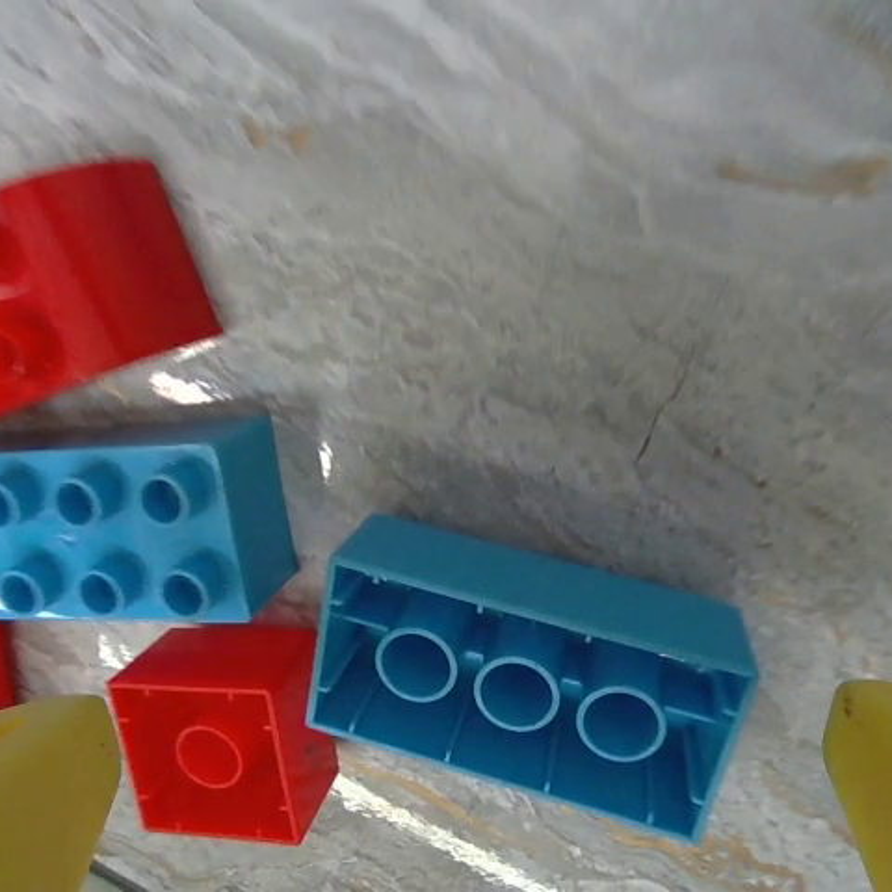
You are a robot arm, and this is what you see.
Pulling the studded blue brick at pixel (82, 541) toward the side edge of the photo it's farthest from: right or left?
right
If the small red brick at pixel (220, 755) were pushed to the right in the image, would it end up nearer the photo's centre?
yes
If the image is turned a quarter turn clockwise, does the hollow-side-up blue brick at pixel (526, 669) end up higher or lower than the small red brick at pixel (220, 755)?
lower
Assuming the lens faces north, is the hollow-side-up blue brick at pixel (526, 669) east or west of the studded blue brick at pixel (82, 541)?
east
